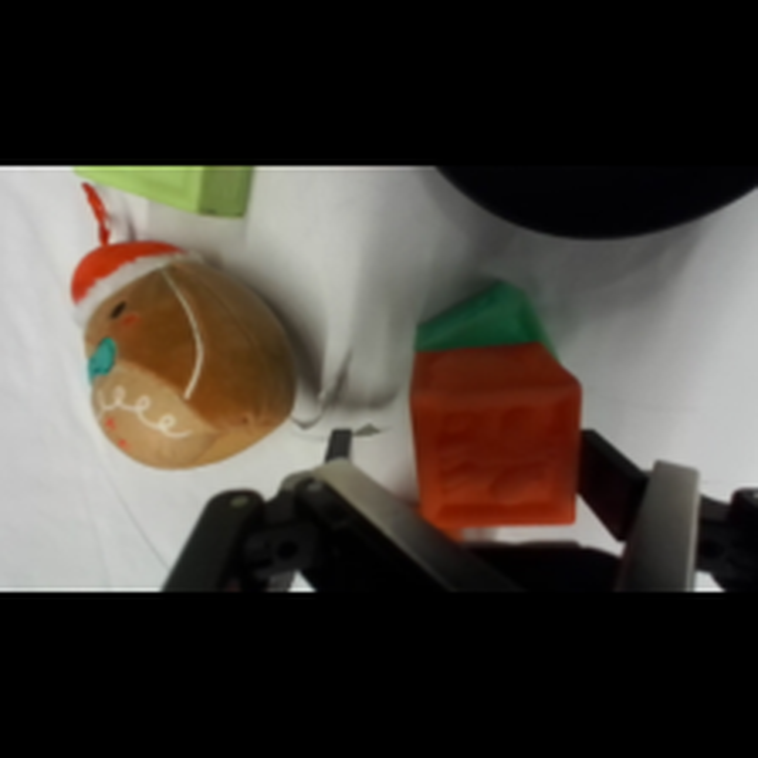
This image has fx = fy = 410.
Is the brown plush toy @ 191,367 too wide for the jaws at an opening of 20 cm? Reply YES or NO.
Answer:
NO
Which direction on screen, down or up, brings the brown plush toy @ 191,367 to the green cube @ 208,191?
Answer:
up
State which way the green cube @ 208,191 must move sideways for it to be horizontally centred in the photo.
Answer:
right
